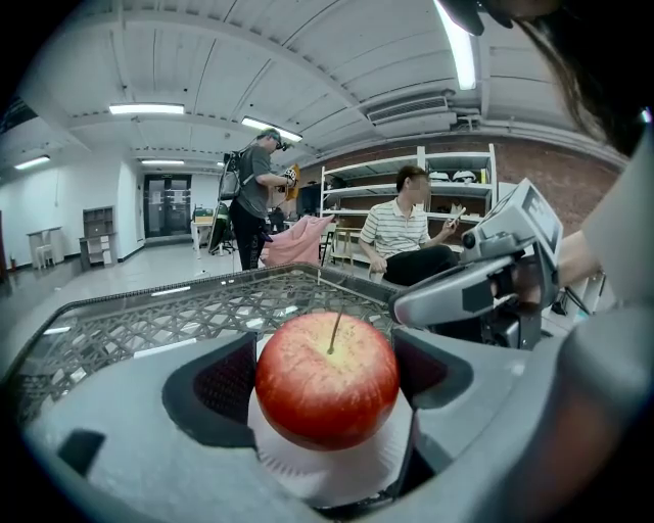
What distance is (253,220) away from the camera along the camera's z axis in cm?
118.6

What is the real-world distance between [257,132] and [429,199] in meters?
3.75

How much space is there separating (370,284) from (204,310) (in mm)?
317

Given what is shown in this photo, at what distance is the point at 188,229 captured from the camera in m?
4.43

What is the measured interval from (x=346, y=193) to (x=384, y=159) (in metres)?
1.08

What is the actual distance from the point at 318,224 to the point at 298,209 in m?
3.03

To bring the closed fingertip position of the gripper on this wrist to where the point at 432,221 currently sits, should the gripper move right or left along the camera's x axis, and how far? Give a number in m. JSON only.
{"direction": "right", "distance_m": 1.849}

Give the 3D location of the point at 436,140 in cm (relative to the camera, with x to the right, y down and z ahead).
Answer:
(200.2, -212.7, 204.2)

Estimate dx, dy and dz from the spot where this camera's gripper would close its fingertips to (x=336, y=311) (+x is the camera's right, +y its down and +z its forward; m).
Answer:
(0.008, 0.036, 0.134)

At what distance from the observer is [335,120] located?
2.50m

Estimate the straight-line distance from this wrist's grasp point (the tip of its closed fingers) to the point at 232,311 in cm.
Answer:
19.6

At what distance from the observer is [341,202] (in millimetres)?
3676

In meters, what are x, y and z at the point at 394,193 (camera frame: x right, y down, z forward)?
(1.309, -1.223, 2.703)

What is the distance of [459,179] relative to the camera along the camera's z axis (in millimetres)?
1601

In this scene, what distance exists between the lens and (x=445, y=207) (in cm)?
193.2

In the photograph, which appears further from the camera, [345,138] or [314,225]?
[345,138]

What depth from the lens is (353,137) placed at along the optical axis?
10.216 ft

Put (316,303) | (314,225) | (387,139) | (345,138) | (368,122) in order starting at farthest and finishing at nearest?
(345,138)
(387,139)
(368,122)
(314,225)
(316,303)

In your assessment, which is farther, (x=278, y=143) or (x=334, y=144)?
(x=334, y=144)

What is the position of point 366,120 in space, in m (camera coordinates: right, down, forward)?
(0.702, -2.446, 2.162)

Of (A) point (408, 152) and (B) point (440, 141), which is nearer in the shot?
(B) point (440, 141)

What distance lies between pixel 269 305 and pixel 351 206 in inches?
140.45

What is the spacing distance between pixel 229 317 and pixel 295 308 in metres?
0.11

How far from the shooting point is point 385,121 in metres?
2.05

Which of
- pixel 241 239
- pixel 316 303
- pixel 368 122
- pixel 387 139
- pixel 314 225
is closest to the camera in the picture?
pixel 316 303

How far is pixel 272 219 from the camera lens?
4.31 meters

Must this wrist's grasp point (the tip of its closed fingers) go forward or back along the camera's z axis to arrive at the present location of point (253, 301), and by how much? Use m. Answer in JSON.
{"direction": "forward", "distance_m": 0.143}
